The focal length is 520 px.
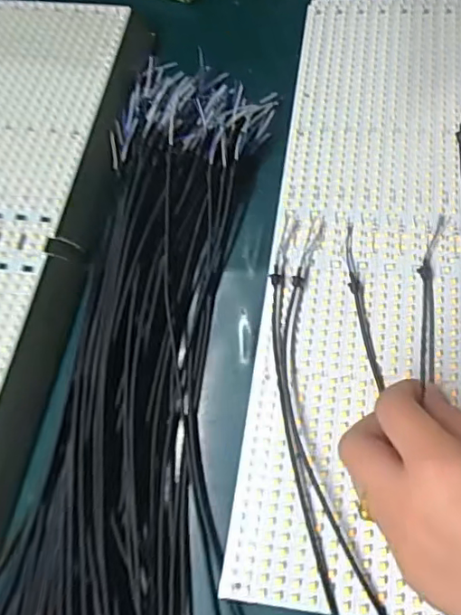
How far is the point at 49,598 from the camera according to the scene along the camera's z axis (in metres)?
0.347

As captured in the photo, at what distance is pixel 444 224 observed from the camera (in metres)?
0.326

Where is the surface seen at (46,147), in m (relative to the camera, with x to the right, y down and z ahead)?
(-0.132, -0.120, 0.400)

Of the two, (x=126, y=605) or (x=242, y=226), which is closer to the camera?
(x=126, y=605)

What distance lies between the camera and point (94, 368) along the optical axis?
0.367m

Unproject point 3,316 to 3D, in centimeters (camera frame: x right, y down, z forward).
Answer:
(-14.1, 0.0, 37.4)

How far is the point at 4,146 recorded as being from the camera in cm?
40.7

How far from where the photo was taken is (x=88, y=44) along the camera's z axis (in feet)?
1.384

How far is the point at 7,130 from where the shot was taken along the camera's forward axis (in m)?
0.411

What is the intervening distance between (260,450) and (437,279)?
0.492 feet

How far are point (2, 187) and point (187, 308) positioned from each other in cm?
15.8

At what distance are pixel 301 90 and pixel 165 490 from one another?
0.292 m

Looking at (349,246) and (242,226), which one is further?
(242,226)

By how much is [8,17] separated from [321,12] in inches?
10.30

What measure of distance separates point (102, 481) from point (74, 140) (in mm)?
233

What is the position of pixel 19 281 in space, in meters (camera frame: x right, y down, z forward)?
(-0.134, -0.022, 0.377)

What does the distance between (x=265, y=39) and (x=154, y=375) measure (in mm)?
292

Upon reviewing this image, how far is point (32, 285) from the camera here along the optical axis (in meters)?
0.375

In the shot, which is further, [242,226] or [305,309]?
[242,226]

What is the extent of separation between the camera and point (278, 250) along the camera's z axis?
14.04 inches

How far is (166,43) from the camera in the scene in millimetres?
456
